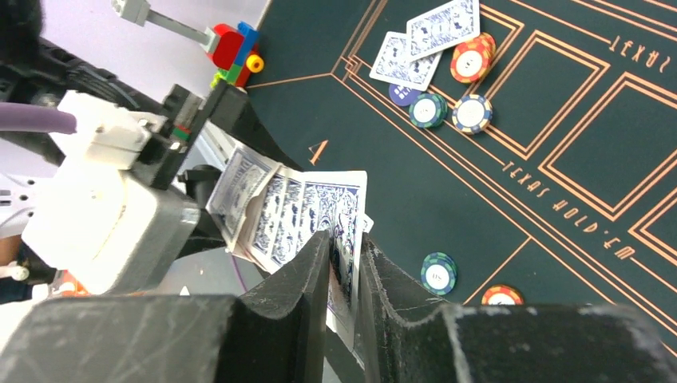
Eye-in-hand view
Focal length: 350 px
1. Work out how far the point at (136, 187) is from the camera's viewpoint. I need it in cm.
11.8 centimeters
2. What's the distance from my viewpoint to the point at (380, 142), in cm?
45.4 centimeters
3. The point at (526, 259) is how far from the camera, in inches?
13.6 inches
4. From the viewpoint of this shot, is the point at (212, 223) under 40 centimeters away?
Yep
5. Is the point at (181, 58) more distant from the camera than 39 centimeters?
Yep
